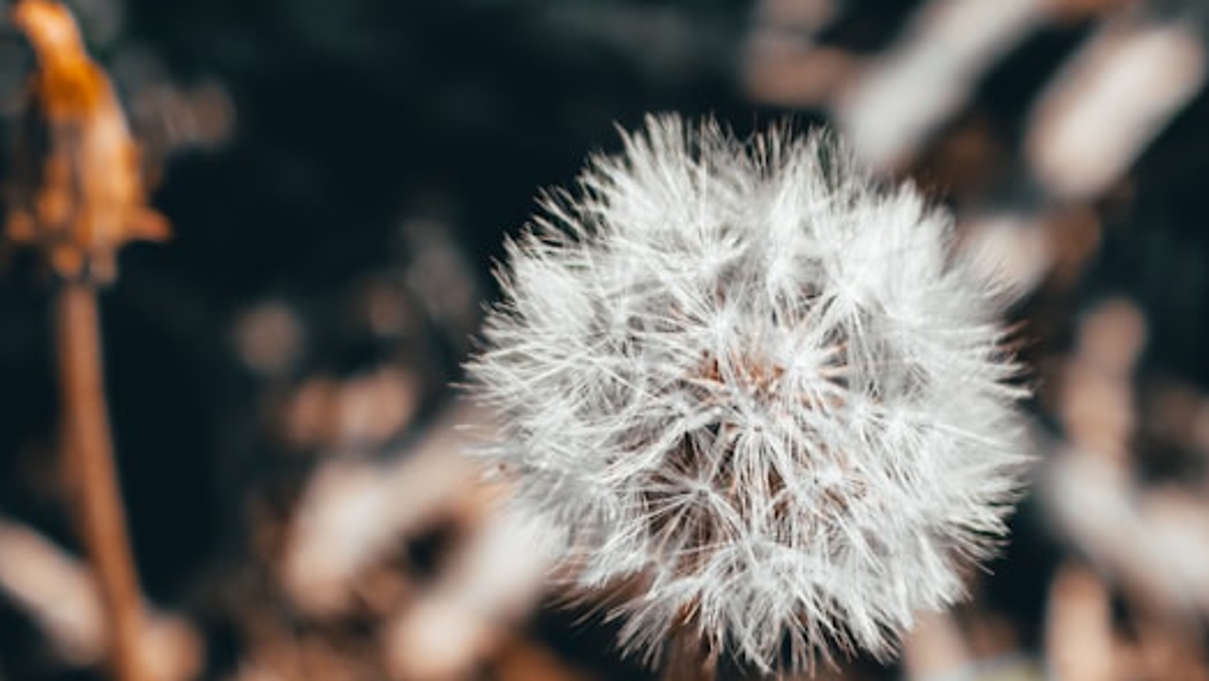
the dandelion seed located at (753, 391), width
Answer: 1.5 inches
